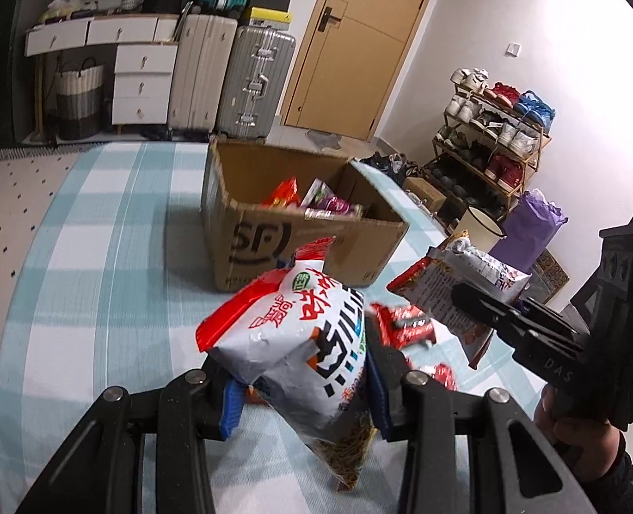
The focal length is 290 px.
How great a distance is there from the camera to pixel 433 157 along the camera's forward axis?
2043 millimetres

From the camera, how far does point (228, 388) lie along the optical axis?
0.07 meters

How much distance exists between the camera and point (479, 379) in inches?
11.84

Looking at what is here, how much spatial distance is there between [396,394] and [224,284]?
229 millimetres

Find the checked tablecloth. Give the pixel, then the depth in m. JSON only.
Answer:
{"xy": [97, 255], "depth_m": 0.251}

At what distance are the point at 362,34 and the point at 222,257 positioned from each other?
238.4 cm

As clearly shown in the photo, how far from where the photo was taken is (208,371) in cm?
8.1

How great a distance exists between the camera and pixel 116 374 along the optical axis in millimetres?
179

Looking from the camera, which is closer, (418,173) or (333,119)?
(418,173)

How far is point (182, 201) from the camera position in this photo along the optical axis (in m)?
0.37

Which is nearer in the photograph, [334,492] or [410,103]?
[334,492]

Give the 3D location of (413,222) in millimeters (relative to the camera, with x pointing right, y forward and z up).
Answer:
(196, 551, 69)

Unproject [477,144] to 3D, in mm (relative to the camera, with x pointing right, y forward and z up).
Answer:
(1029, 1495, 702)

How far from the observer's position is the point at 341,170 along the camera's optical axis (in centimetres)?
40.2

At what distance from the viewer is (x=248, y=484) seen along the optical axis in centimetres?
15.8

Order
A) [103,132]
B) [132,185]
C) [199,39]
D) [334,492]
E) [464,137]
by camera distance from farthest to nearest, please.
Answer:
[464,137], [103,132], [199,39], [132,185], [334,492]

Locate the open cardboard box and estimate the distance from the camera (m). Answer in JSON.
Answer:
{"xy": [295, 223], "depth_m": 0.245}

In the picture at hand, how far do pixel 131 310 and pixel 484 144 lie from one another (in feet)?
6.24

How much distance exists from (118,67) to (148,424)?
170.6 cm
